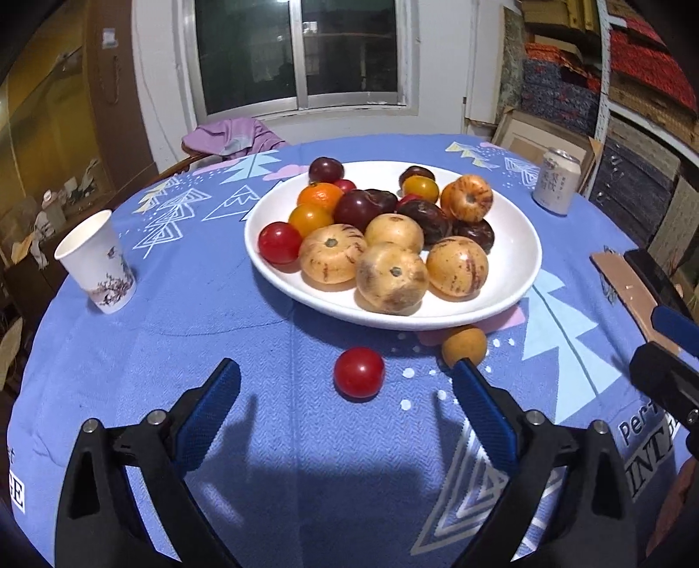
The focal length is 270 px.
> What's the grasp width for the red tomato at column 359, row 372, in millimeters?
27
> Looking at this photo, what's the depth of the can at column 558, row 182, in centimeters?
26.2
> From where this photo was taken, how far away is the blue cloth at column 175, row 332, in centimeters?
17.5
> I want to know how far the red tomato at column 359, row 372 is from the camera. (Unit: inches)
5.1
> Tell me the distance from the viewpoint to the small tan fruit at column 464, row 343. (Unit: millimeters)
134
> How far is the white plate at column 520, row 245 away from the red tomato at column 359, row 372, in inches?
7.1
